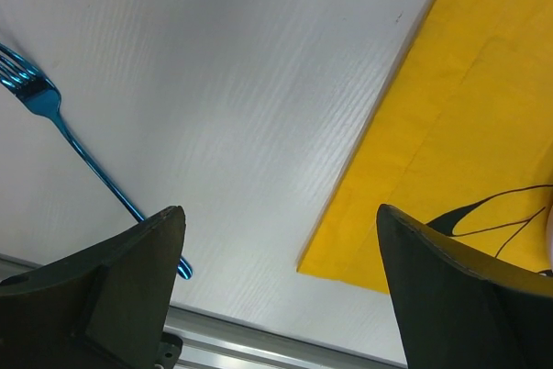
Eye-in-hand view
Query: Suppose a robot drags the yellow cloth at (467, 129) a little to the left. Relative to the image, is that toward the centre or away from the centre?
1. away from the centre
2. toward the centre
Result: 2
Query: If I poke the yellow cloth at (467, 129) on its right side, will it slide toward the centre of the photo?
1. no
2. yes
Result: 2
